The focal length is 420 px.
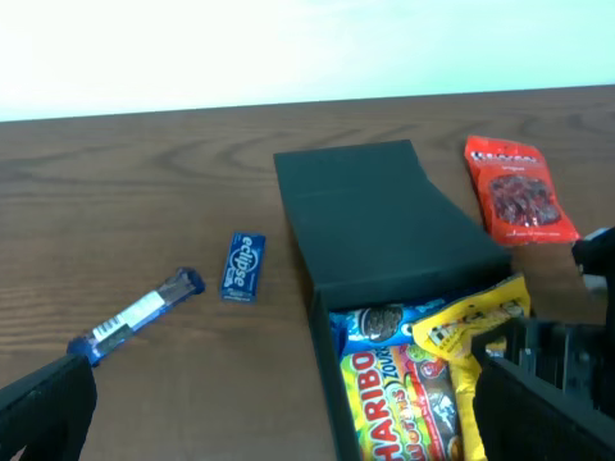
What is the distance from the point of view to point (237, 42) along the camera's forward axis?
22.37 inches

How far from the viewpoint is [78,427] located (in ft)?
0.285

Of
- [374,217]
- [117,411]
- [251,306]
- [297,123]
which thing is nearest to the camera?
[117,411]

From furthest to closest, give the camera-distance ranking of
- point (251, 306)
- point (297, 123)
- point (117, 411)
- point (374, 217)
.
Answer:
point (297, 123), point (374, 217), point (251, 306), point (117, 411)

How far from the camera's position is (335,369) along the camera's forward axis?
367 mm

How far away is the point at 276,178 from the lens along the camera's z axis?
21.89 inches

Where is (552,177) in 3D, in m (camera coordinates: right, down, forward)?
(0.340, -0.074, 0.597)

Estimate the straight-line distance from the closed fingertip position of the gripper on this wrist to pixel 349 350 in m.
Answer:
0.323

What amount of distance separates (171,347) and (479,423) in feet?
1.257

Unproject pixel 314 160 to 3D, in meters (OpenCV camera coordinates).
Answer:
(0.009, -0.096, 0.576)

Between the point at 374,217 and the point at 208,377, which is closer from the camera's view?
the point at 208,377

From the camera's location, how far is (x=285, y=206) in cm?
52.2

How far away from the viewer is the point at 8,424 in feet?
0.212

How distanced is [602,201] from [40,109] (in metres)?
0.801

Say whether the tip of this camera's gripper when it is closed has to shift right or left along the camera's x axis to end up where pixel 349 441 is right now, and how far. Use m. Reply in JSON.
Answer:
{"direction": "right", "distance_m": 0.041}

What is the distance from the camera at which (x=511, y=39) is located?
2.130 ft

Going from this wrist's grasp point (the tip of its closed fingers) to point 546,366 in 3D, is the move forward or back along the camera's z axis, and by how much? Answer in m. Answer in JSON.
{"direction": "forward", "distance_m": 0.173}

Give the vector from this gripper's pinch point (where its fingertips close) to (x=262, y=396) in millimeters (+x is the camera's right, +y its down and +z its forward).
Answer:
(-39, 130, 313)

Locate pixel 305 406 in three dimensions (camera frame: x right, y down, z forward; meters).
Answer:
(-0.003, 0.172, 0.407)

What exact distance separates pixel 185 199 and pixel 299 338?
0.754 ft

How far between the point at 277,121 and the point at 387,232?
10.17 inches

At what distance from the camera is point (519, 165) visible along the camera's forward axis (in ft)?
1.855

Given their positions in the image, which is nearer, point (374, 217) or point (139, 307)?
point (139, 307)

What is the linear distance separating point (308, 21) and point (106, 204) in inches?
14.25

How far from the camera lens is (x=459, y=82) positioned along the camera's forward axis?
0.691m

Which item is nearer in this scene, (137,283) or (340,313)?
(340,313)

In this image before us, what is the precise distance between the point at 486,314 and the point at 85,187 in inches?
19.31
